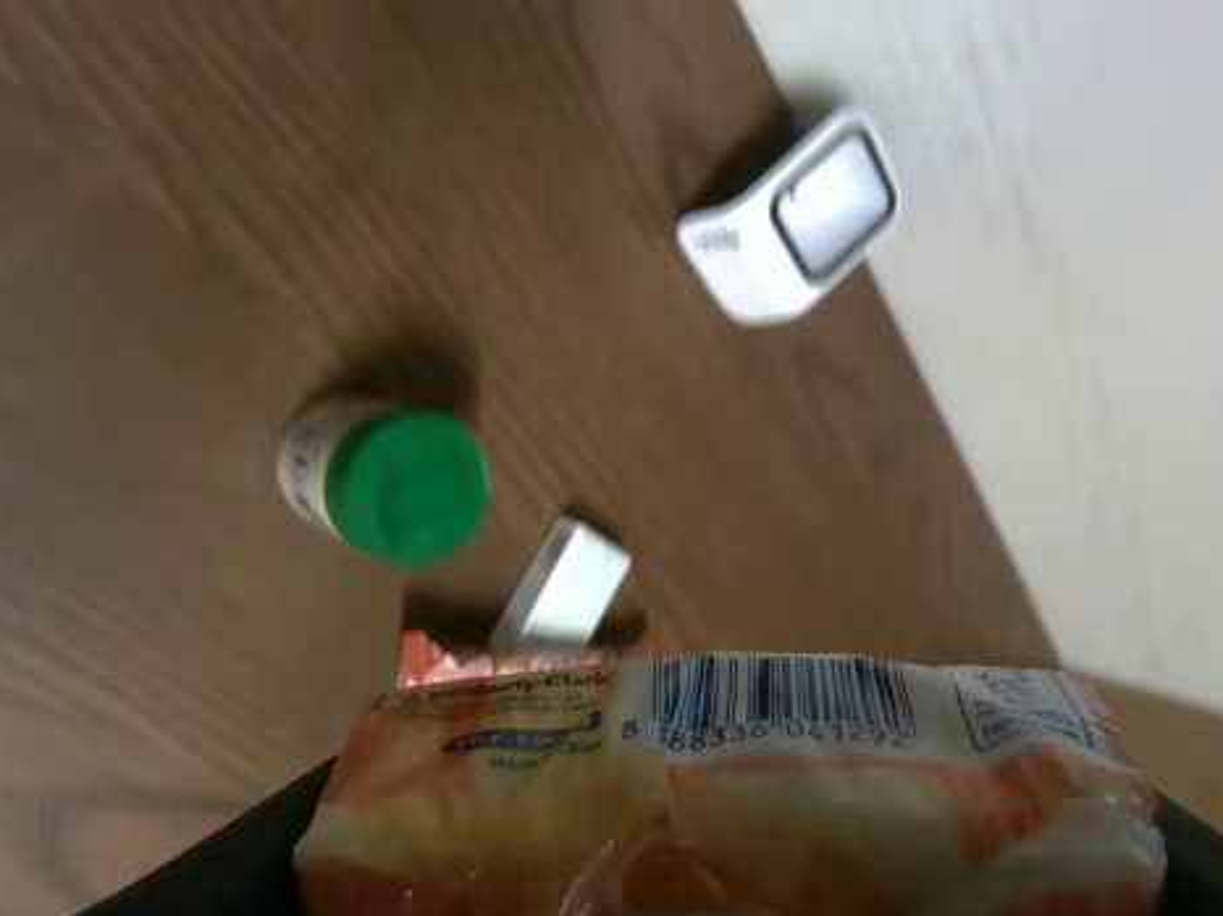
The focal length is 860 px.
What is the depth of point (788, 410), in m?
0.658
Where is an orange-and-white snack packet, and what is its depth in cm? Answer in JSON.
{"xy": [733, 799], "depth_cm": 6.9}
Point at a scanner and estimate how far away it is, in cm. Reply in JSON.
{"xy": [791, 216], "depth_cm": 52.2}
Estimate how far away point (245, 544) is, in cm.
39.4
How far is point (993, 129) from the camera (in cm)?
53.4
